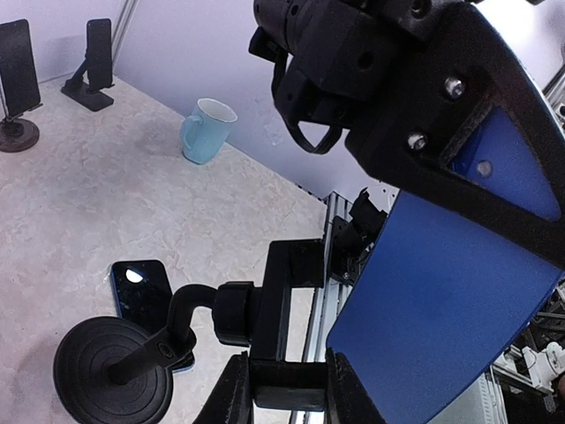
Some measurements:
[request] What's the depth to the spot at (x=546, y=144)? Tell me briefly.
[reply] The distance between the lens and the spot at (x=546, y=144) is 6.0 centimeters.
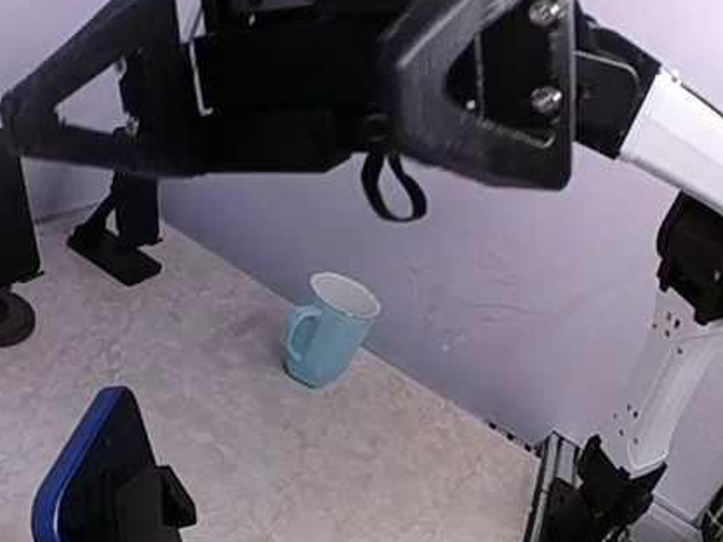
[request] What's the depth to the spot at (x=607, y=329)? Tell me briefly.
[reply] The distance between the lens and the spot at (x=607, y=329) is 77.8 centimeters.
